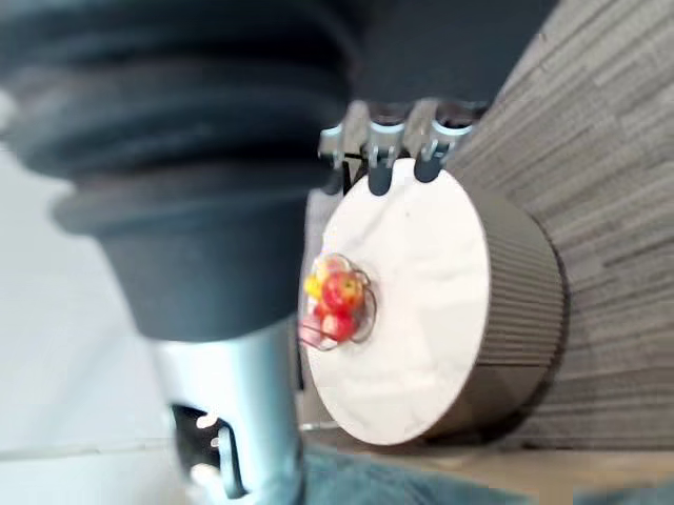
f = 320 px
| more remote of the point at (x=347, y=274) and the point at (x=276, y=80) | the point at (x=347, y=274) |
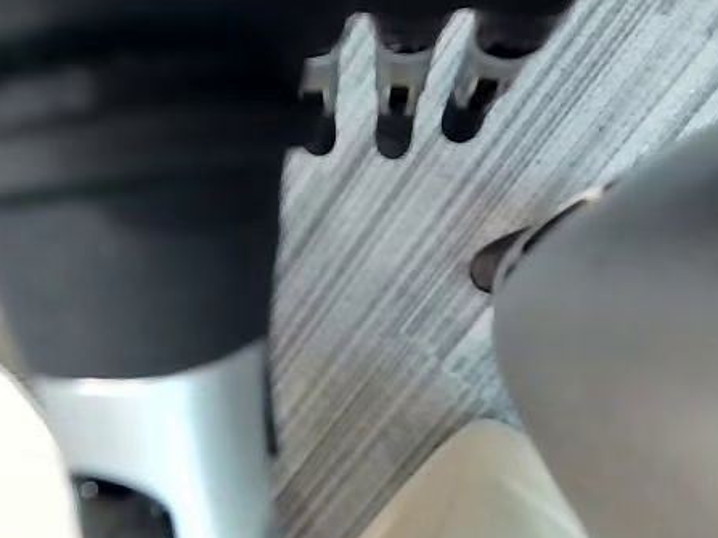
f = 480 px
| more remote of the point at (x=265, y=256) and the point at (x=696, y=407) | the point at (x=696, y=407) |
